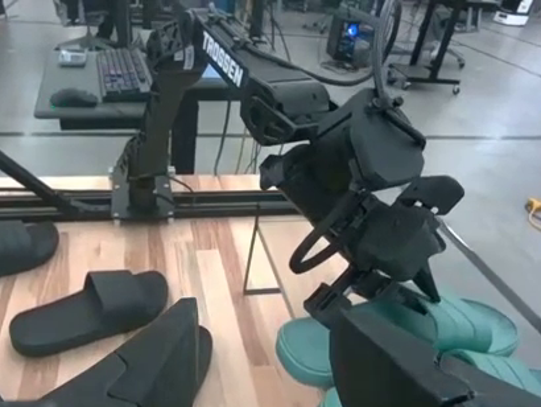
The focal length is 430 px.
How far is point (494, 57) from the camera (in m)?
5.72
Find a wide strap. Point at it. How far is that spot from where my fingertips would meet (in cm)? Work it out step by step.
Where the fingertips would meet: pixel (264, 311), depth ≈ 10.9 cm
Wide strap: pixel (120, 295), depth ≈ 63.1 cm
Ahead = object depth − fingertip depth = 63.1 − 10.9 = 52.2 cm
Right of the fingertips ≈ -16.2 cm
Down from the fingertips ≈ 6.5 cm
Distance = √(ahead² + right² + down²) = √(52.2² + (-16.2)² + 6.5²) = 55.0 cm
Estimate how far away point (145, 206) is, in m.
0.86
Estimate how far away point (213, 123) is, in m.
3.43
